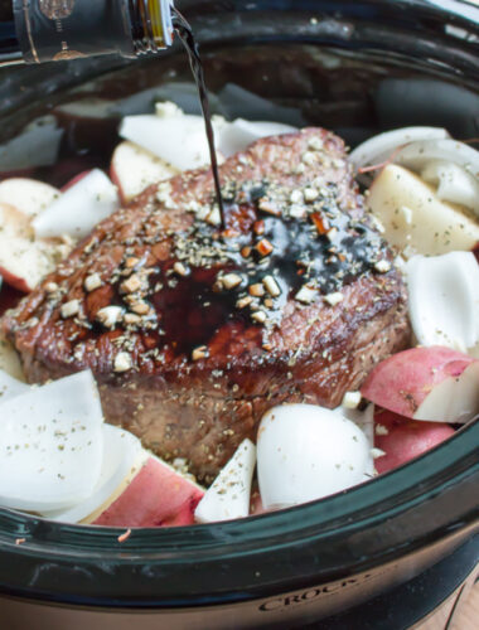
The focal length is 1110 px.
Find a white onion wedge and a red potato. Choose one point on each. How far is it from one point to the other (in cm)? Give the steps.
White onion wedge: pixel (308, 455), depth ~ 50.9 cm
Red potato: pixel (154, 499), depth ~ 52.3 cm
Gap across the image ~ 7.5 cm
Depth gap = 52.3 - 50.9 = 1.4 cm
Distance = sqrt(gap across the image**2 + depth gap**2) = sqrt(7.5**2 + 1.4**2) = 7.6 cm
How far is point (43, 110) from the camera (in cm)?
65.6
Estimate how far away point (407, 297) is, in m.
0.587
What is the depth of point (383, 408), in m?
0.559
